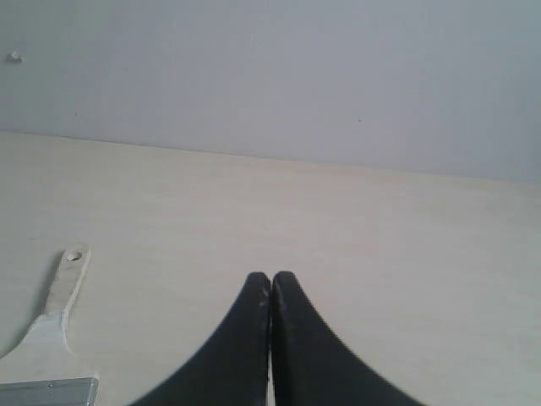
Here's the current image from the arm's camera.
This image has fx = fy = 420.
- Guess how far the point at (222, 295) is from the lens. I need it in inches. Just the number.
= 16.0
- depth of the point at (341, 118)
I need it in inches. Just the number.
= 25.5
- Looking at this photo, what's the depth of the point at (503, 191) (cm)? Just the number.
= 65.1
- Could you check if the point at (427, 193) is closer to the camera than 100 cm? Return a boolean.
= True
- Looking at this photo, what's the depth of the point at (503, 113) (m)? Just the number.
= 0.621
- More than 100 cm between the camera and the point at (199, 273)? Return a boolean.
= False
